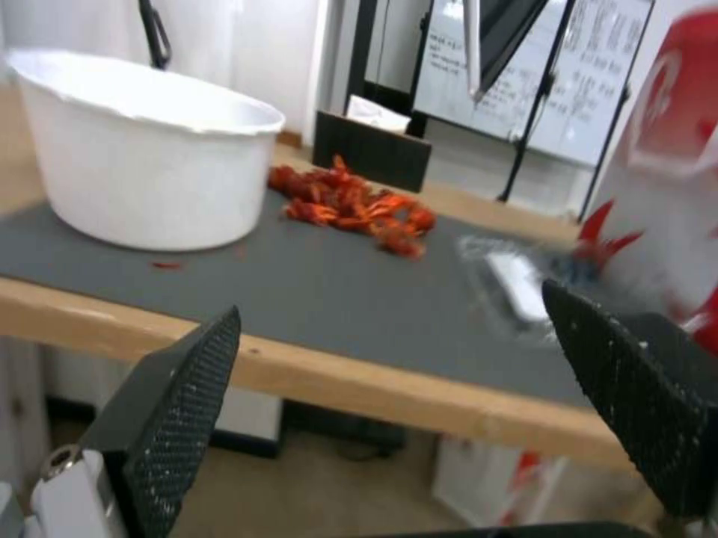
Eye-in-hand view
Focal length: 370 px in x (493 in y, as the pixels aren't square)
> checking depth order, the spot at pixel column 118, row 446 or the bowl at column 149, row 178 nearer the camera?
the spot at pixel column 118, row 446
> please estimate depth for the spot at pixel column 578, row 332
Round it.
4 inches
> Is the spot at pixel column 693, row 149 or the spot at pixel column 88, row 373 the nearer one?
the spot at pixel column 693, row 149
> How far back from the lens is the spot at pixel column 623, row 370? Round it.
3 inches
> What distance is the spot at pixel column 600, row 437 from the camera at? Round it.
11 inches
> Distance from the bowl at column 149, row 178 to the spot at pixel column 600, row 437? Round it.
14 inches
